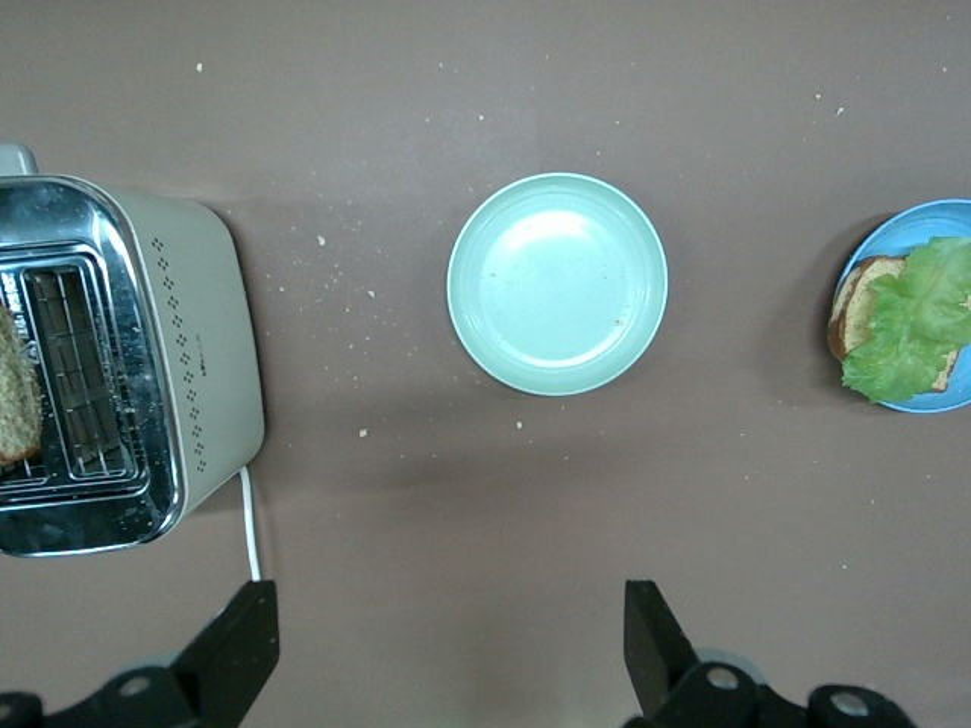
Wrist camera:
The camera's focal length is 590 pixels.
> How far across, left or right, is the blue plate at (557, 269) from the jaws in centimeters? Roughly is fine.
Close to 7 cm right.
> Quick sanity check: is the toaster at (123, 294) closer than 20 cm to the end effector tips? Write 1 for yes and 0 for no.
0
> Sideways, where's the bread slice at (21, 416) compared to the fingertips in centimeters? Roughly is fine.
From here, 29 cm left.
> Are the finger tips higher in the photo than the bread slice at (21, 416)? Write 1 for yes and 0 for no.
0.
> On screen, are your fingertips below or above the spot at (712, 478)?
In the photo, the fingertips are below the spot at (712, 478).
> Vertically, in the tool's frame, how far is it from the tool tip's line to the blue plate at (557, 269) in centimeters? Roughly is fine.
Looks like 12 cm up.
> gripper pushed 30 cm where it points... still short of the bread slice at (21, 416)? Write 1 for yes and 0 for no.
0
